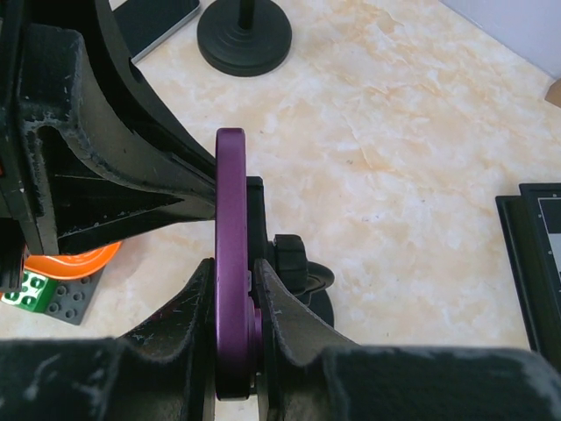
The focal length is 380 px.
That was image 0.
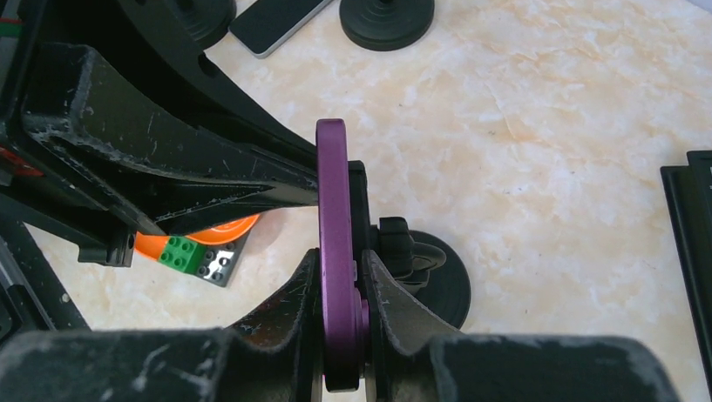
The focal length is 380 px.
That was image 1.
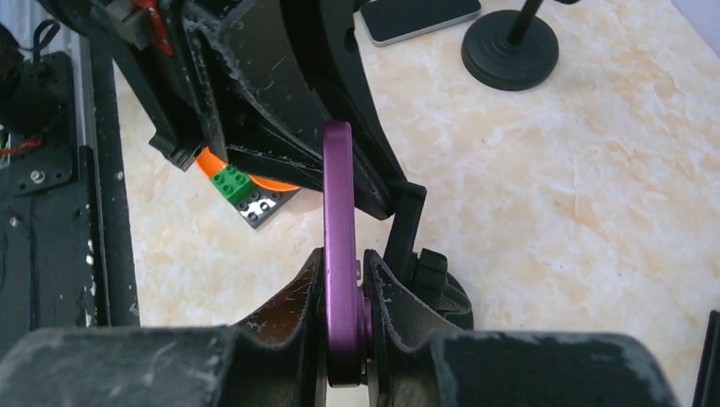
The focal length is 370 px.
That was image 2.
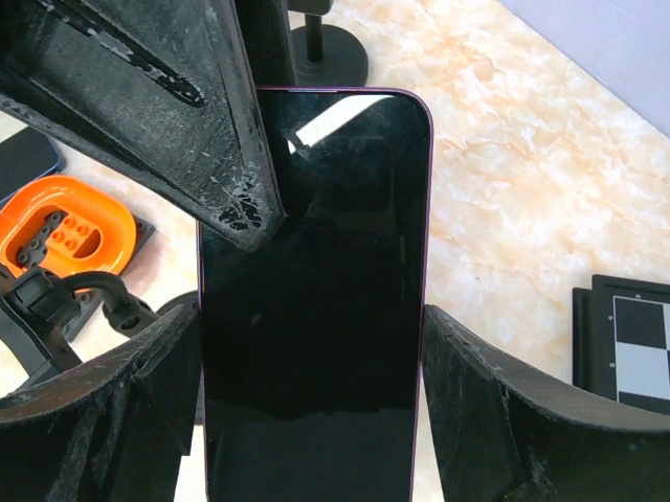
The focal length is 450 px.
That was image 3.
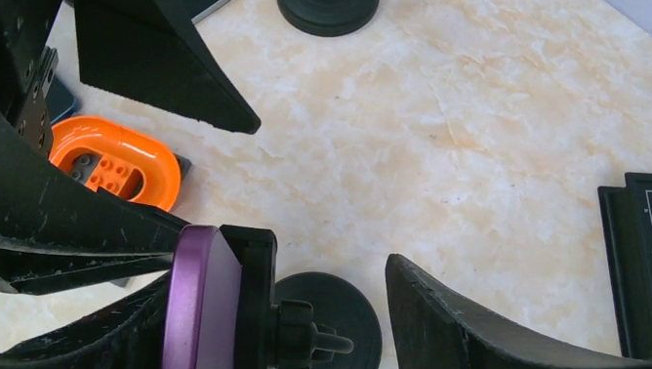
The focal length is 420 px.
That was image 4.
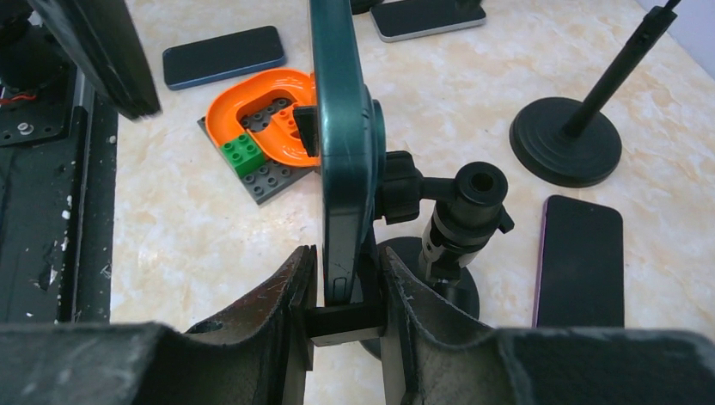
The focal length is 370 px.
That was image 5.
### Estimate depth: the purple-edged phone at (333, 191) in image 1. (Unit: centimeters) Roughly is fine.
roughly 9 centimetres

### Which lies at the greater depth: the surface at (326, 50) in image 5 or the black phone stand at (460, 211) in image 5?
the black phone stand at (460, 211) in image 5

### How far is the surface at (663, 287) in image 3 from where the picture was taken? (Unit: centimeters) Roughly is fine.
roughly 35 centimetres

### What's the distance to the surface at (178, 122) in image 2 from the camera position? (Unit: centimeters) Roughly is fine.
roughly 13 centimetres

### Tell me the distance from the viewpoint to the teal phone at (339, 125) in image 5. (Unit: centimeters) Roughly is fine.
roughly 6 centimetres

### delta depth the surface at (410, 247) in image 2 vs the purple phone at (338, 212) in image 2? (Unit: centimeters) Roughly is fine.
roughly 7 centimetres

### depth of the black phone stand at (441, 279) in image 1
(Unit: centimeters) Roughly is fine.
roughly 34 centimetres

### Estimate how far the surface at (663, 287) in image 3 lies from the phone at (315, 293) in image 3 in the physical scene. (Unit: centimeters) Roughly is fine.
roughly 34 centimetres

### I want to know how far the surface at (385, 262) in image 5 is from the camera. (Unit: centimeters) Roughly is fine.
roughly 12 centimetres

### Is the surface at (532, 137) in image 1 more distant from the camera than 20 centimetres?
yes

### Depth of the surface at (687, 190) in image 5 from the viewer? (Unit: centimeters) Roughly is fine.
roughly 38 centimetres

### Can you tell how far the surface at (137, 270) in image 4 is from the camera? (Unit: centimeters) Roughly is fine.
roughly 16 centimetres

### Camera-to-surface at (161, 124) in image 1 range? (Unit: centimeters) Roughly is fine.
roughly 10 centimetres

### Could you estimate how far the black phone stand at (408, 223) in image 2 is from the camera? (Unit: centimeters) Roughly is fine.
roughly 16 centimetres

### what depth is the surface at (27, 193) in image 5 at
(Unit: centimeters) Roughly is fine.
roughly 37 centimetres

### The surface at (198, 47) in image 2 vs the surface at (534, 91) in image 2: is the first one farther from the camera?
no

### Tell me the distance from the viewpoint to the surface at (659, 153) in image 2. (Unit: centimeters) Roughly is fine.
roughly 39 centimetres

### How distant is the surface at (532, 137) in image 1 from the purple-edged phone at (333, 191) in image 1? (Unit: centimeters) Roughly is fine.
roughly 35 centimetres

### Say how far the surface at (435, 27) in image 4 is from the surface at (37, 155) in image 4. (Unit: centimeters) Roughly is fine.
roughly 45 centimetres

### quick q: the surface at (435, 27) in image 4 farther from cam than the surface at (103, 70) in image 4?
yes

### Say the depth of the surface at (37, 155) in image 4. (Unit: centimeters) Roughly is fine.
roughly 8 centimetres

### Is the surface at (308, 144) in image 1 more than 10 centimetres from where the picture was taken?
yes

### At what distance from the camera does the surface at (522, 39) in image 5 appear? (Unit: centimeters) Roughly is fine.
roughly 49 centimetres

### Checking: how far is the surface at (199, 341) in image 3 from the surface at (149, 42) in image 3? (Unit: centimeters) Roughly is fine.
roughly 8 centimetres

